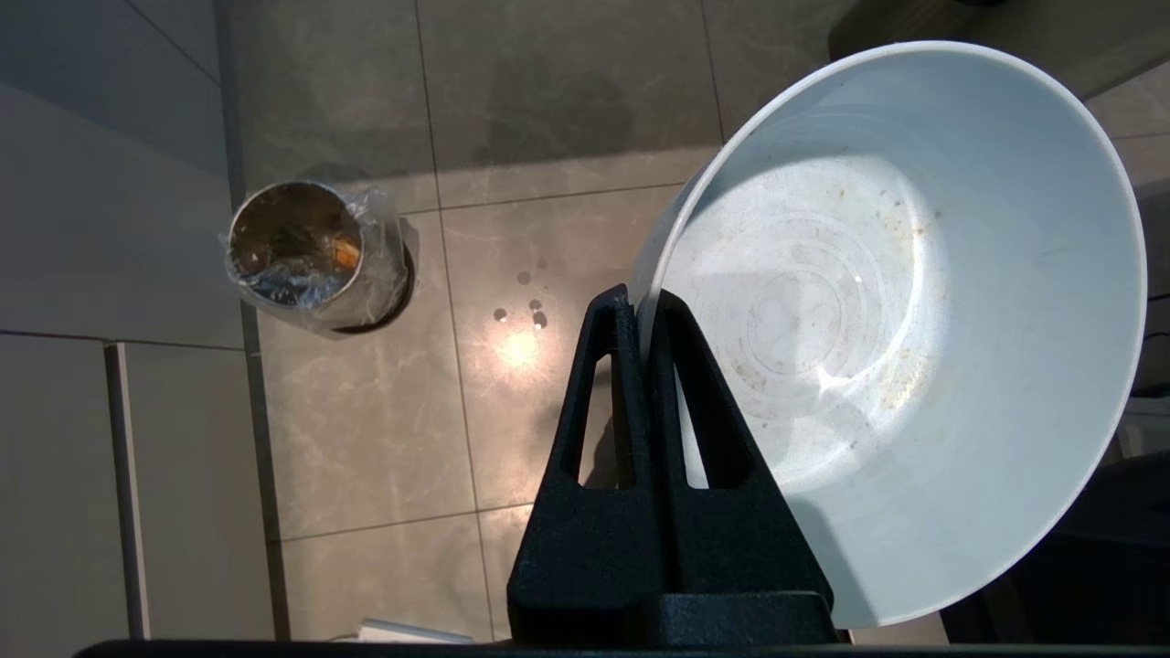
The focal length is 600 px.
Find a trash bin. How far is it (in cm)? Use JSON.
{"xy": [307, 256], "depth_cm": 96.5}
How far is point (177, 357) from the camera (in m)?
0.83
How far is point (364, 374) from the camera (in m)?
1.14
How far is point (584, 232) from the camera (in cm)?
119.5
